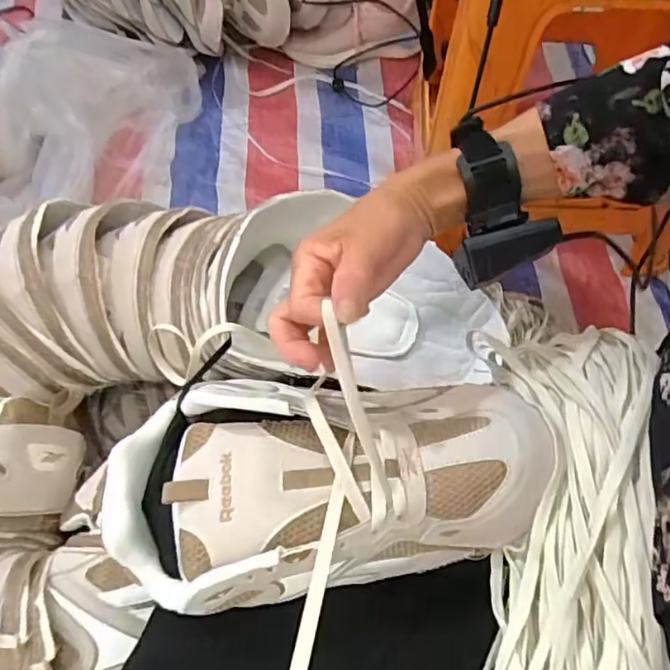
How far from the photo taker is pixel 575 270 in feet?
2.593

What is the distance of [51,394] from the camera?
1.613ft

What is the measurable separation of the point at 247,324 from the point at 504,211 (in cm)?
29.2

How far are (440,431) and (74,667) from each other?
0.282 meters

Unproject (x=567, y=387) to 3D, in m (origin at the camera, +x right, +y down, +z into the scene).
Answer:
(0.153, 0.033, 0.355)

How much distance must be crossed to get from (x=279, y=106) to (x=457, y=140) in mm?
673

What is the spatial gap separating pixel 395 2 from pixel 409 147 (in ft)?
0.806

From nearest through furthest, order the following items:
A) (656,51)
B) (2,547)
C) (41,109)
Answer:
(656,51)
(2,547)
(41,109)

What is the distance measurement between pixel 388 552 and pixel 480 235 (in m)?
0.202

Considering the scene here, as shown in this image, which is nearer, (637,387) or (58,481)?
(637,387)

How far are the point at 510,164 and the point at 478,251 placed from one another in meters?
0.058

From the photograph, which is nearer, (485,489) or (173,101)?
(485,489)

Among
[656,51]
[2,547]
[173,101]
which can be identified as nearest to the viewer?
[656,51]

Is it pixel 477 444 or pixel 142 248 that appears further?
pixel 142 248

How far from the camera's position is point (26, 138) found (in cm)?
84.2

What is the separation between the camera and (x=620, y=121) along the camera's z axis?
1.031ft

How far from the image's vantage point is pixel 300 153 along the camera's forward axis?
2.873ft

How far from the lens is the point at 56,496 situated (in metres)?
0.484

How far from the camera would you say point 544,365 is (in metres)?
0.386

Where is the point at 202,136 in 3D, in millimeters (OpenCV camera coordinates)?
(-205, -322, 902)

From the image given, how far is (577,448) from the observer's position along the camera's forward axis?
341mm

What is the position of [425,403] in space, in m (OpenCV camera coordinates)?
(0.066, 0.045, 0.389)

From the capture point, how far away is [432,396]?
0.397 metres
